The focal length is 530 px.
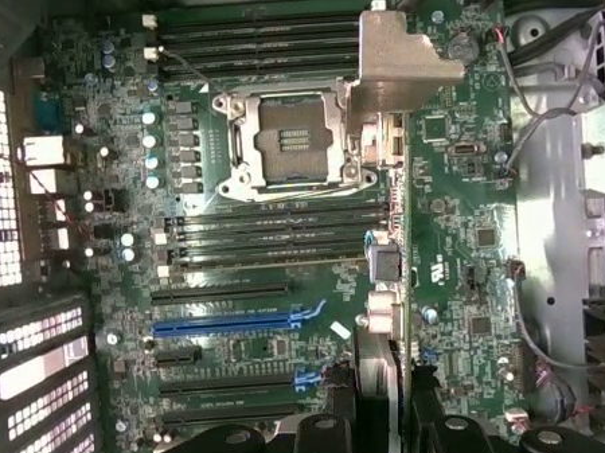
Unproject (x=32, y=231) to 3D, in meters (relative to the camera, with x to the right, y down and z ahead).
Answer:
(-0.164, 0.003, 0.337)

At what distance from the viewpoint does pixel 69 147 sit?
0.337m

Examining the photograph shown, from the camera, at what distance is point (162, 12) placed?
35.3cm

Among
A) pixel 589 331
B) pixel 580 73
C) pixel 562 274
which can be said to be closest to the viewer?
pixel 589 331

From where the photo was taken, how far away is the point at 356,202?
34.5 centimetres

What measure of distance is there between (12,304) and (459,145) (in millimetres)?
280

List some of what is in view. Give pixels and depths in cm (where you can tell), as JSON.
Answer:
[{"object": "gpu", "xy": [379, 367]}, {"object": "empty processor socket", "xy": [288, 145], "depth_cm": 34.6}]

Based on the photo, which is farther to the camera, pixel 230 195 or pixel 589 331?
pixel 230 195

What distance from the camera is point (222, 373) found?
35.5cm

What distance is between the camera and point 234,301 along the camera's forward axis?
0.353 m

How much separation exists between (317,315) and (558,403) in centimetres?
17.2

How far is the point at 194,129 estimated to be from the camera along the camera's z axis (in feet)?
1.151

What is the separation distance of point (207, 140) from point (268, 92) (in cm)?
5.0

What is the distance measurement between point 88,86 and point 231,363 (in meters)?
0.204

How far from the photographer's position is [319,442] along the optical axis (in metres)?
0.100

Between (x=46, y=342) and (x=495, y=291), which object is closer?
(x=46, y=342)

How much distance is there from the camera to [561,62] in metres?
0.352

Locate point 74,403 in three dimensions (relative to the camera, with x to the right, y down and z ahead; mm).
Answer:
(-138, 108, 331)
